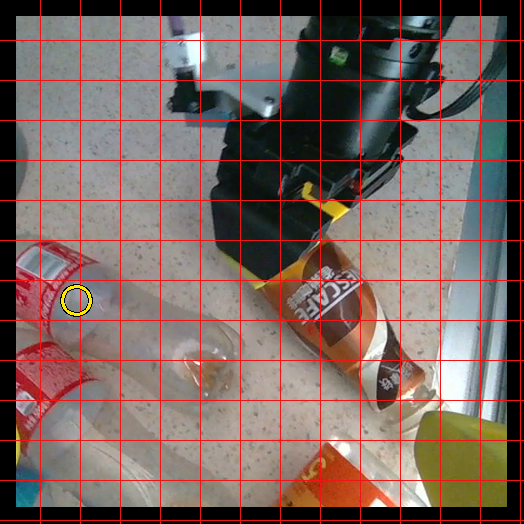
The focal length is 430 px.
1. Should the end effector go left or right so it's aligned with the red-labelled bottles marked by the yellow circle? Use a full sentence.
Aligning the TCP with the red-labelled bottles marked by the yellow circle requires a shift to the left.
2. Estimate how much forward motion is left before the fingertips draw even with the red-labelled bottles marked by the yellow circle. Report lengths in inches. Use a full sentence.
Along where the gripper points, the separation between its tips and the red-labelled bottles marked by the yellow circle is 6.7 in.
